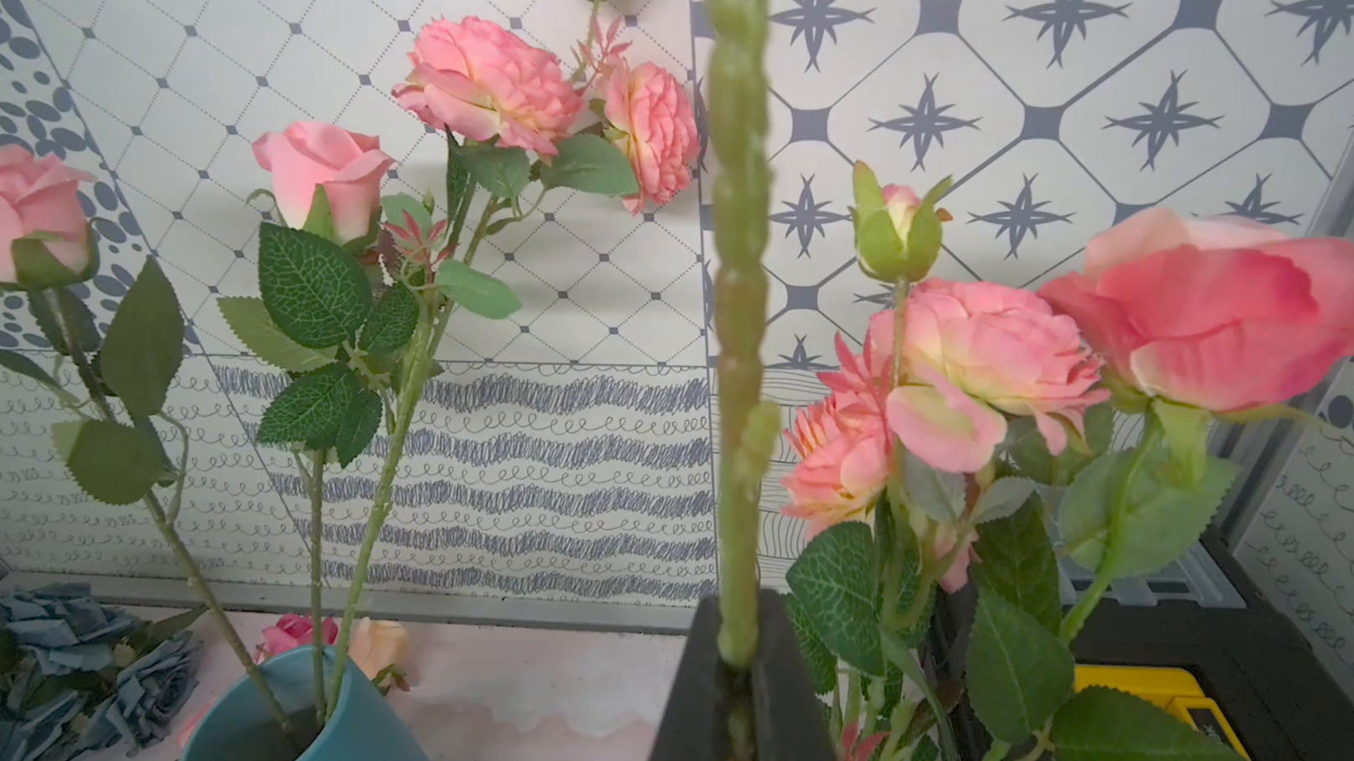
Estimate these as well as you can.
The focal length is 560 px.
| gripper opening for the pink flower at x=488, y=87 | 4.4 centimeters |
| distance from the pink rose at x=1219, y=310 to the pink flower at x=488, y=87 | 25.7 centimeters |
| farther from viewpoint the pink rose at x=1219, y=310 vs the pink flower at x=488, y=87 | the pink flower |
